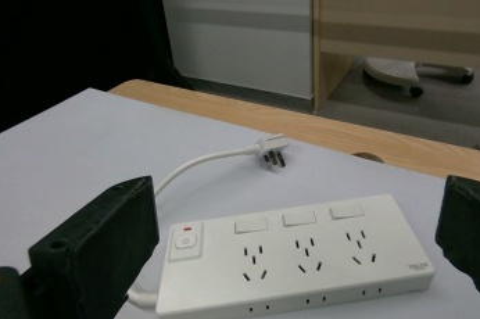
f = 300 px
**Question:** the power strip or the plug nearer to camera
[A] the plug [B] the power strip
**Answer:** B

**Question:** How wide do my fingers need to spread to hold the power strip?
[A] 0.18 metres [B] 0.09 metres [C] 0.04 metres
**Answer:** B

**Question:** Please estimate how far the power strip at 328,253 lies from the plug at 271,144.
[A] 0.56 metres [B] 0.23 metres [C] 0.36 metres [D] 0.15 metres
**Answer:** D

